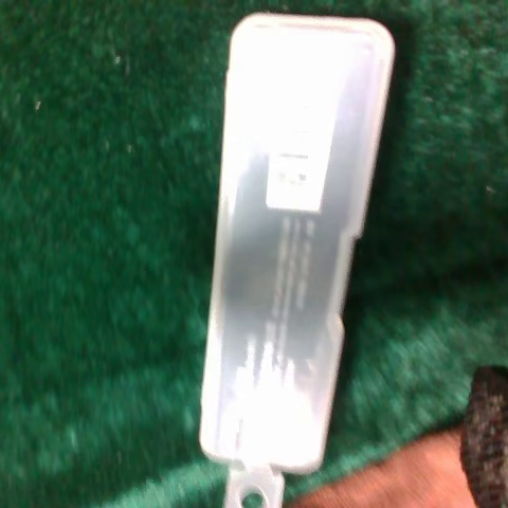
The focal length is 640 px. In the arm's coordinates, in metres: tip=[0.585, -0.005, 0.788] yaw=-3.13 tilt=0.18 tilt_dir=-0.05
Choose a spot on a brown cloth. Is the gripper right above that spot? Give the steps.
Brown cloth: at (382, 483)
Going straight down, the gripper lands at: (242, 300)
Offset right in the image ≈ 0.042 m
Offset up in the image ≈ -0.061 m
Image right, in the arm's axes = (cos(yaw), sin(yaw)) = (cos(-3.13), sin(-3.13)) = (-1.000, -0.012)
Image up, in the arm's axes = (-sin(yaw), cos(yaw)) = (0.012, -1.000)
Move = offset right * image right + offset up * image up = 0.042 * (-1.000, -0.012) + (-0.061) * (0.012, -1.000) = (-0.043, 0.060) m
Goal = tip + move = (0.585, -0.005) + (-0.043, 0.060) = (0.542, 0.055) m
Length of the move = sqrt((-0.043)^2 + 0.060^2) = 0.074 m
Lined up (within 0.02 m)? 0.074 >= 0.02, so no
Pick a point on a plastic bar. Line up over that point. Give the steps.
Plastic bar: at (297, 233)
Going straight down, the gripper lands at: (242, 300)
Offset right in the image ≈ 0.013 m
Offset up in the image ≈ 0.019 m
Image right, in the arm's axes = (cos(yaw), sin(yaw)) = (cos(-3.13), sin(-3.13)) = (-1.000, -0.012)
Image up, in the arm's axes = (-sin(yaw), cos(yaw)) = (0.012, -1.000)
Move = offset right * image right + offset up * image up = 0.013 * (-1.000, -0.012) + 0.019 * (0.012, -1.000) = (-0.013, -0.019) m
Goal = tip + move = (0.585, -0.005) + (-0.013, -0.019) = (0.572, -0.024) m
Length of the move = sqrt((-0.013)^2 + (-0.019)^2) = 0.023 m
Lined up already (within 0.02 m)? 0.023 >= 0.02, so no
